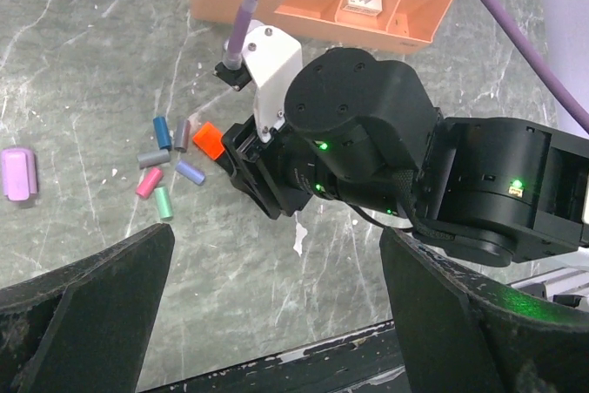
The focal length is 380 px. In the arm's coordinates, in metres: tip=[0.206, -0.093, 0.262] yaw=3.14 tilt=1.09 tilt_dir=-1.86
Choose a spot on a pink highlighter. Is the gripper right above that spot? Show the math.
Pink highlighter: at (16, 157)
Going straight down, the gripper lands at: (164, 231)
Error right in the image ≈ -0.125 m
Error up in the image ≈ 0.059 m
Image right, in the arm's axes = (cos(yaw), sin(yaw)) = (cos(3.14), sin(3.14)) = (-1.000, 0.002)
Image up, in the arm's axes = (-sin(yaw), cos(yaw)) = (-0.002, -1.000)
Move = error right × image right + error up × image up = -0.125 × (-1.000, 0.002) + 0.059 × (-0.002, -1.000) = (0.125, -0.059) m
Goal = tip + move = (0.206, -0.093) + (0.125, -0.059) = (0.331, -0.152) m
Length of the move = √(0.125² + (-0.059)²) = 0.138 m
Lined up (within 0.02 m)? 0.138 ≥ 0.02, so no
